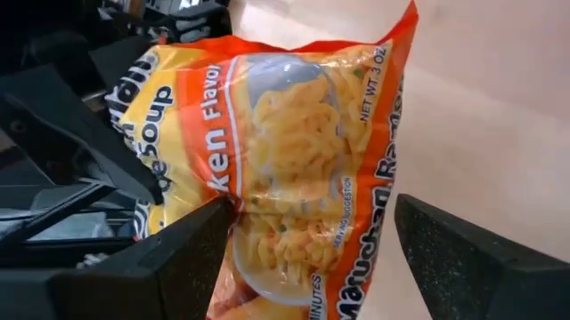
Relative to the gripper's fingertips, the packet @ 303,169 is positioned 0.2 inches left, 0.8 inches up and 0.2 inches back.
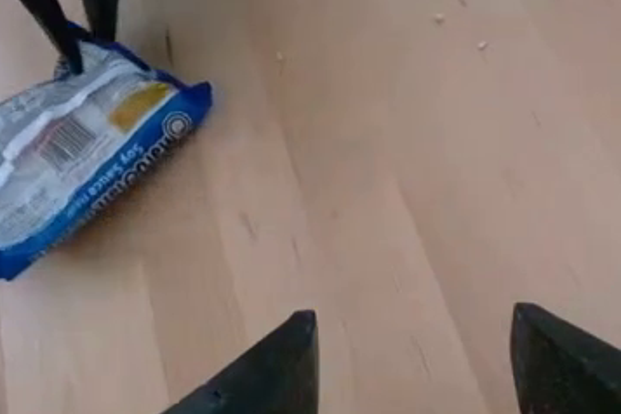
Relative to the gripper's fingertips, the packet @ 65,136 is positioned 6.7 inches left, 0.2 inches up and 8.3 inches forward.
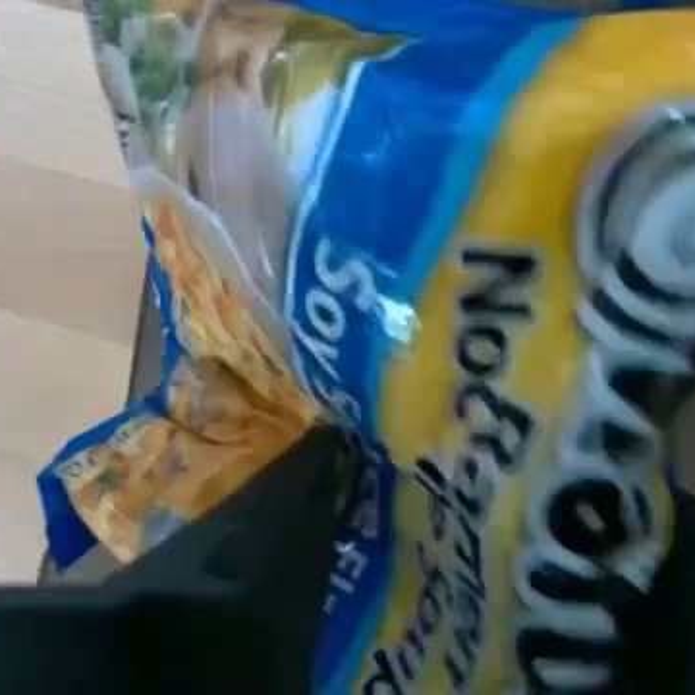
Relative to the gripper's fingertips, the blue-and-yellow packet @ 533,307 is positioned 0.2 inches right, 1.5 inches up and 1.5 inches back.
